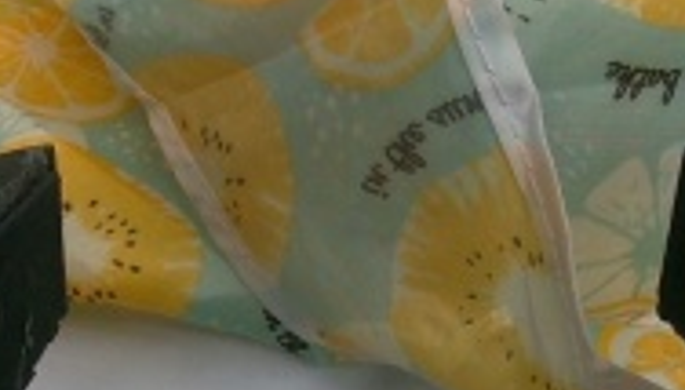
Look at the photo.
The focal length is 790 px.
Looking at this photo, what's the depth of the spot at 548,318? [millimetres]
118
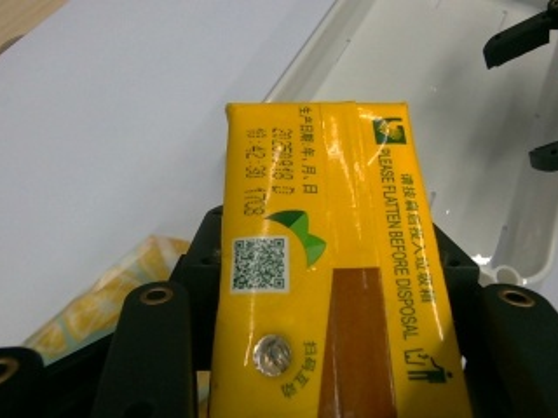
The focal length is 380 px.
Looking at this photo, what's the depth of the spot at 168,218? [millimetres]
267
